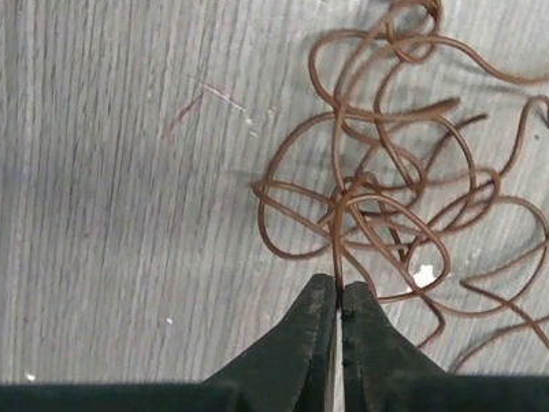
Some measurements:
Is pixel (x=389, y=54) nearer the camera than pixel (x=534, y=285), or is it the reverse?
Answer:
Pixel (x=389, y=54)
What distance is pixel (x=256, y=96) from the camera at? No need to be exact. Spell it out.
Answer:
Seventeen centimetres
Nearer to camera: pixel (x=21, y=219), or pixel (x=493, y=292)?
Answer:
Pixel (x=21, y=219)
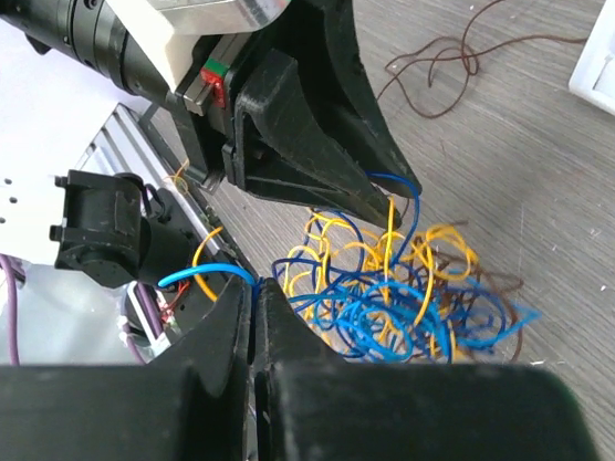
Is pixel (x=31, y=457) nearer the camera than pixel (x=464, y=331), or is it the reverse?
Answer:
Pixel (x=31, y=457)
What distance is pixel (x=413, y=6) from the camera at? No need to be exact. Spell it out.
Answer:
Forty-three centimetres
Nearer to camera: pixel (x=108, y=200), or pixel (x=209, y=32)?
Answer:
Pixel (x=209, y=32)
